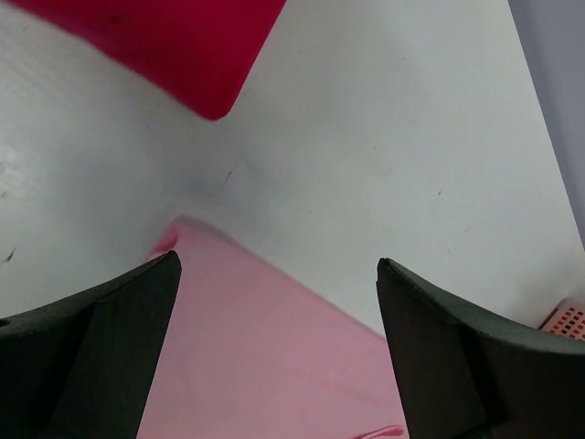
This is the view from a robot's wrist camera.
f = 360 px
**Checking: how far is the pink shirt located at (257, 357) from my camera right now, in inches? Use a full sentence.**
Relative to the camera, the pink shirt located at (257, 357) sits at a depth of 13.8 inches.

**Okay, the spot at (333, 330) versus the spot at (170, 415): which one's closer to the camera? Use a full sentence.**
From the camera's viewpoint, the closer of the spot at (333, 330) and the spot at (170, 415) is the spot at (170, 415).

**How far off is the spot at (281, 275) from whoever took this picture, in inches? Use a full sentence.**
From where the picture was taken, the spot at (281, 275) is about 12.6 inches away.

